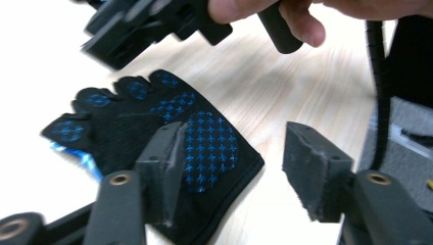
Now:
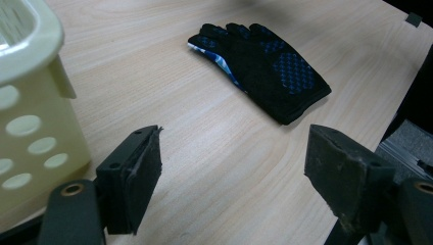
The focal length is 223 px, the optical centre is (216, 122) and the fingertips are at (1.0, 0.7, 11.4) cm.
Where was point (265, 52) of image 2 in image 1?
[164, 121]
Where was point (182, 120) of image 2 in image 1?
out of view
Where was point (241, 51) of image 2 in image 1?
[120, 137]
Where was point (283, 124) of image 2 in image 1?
out of view
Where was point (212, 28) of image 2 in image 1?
[90, 95]
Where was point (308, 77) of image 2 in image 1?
[230, 147]
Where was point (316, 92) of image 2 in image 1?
[240, 174]
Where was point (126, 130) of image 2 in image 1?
out of view
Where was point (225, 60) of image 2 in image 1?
[93, 160]
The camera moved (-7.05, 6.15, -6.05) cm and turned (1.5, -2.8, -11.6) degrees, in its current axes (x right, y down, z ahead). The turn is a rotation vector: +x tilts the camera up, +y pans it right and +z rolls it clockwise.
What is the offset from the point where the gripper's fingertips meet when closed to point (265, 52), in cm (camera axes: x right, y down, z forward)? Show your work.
Match in image 1: (164, 121)
Lens distortion: small
Corrected for the turn = (164, 121) rotated by (-1.5, 2.8, 11.6) degrees = (176, 118)
Shift in x = 176 - 265 = -89 px
Pixels from centre = 176 - 216 = -40 px
Depth = (focal length * move right - pixels from centre * move ahead) / shift = (223 * (-7.05) - (-40) * (-6.05)) / (-89) = (-1572.15 - 242) / (-89) = -1814.15 / (-89) = 20.4 cm
Right of the camera = (x - centre x) * depth / focal length = (265 - 216) * 20.4 / 223 = 4.5 cm
Down from the camera = (y - centre y) * depth / focal length = (52 - 122) * 20.4 / 223 = -6.4 cm
Offset = (right, down, depth) - fingertips = (4.5, -6.4, 20.4) - (1.0, 0.7, 11.4) = (3.5, -7.1, 9.0) cm
Between the fingers? no
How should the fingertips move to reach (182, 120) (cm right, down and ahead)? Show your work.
Match in image 1: out of view, so can't triangulate
Depth ~ 15.4 cm
Right of the camera = (x - centre x) * depth / focal length = (182 - 216) * 15.4 / 223 = -2.3 cm
Down from the camera = (y - centre y) * depth / focal length = (120 - 122) * 15.4 / 223 = -0.1 cm
Offset = (right, down, depth) - fingertips = (-2.3, -0.1, 15.4) - (1.0, 0.7, 11.4) = (-3.3, -0.8, 4.0) cm
Between the fingers? no
